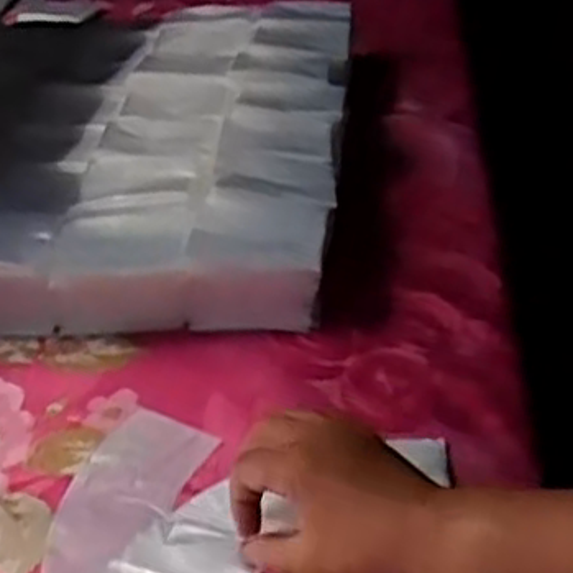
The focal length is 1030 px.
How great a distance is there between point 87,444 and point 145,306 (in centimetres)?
10.6

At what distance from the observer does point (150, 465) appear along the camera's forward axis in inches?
22.53

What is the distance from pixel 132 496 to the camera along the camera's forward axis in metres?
0.555

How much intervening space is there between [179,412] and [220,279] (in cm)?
8.6

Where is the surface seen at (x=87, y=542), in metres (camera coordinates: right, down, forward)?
(-0.104, 0.134, 0.530)

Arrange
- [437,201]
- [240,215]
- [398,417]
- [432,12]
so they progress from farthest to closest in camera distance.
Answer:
[432,12], [437,201], [240,215], [398,417]

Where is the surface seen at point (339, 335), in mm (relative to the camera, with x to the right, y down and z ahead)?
(33, 31, 658)

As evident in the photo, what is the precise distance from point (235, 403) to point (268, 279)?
0.259 feet

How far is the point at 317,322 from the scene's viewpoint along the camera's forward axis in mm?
657

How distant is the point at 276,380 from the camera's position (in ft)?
2.042

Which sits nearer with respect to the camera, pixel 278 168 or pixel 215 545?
pixel 215 545

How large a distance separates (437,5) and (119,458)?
713 millimetres

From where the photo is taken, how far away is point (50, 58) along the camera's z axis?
0.873 m

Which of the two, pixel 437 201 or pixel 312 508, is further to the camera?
pixel 437 201

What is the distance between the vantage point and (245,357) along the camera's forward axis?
64.2cm

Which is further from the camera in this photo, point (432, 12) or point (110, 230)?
point (432, 12)

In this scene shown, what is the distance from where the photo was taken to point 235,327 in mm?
662

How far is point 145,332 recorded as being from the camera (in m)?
0.665

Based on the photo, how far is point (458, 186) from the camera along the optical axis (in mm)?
799

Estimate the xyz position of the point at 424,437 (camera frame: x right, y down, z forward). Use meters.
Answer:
(0.076, 0.084, 0.573)

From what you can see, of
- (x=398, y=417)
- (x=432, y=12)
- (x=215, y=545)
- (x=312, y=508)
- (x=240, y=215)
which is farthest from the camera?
(x=432, y=12)

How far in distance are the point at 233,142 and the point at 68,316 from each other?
0.176 m

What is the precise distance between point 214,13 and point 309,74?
0.165 m
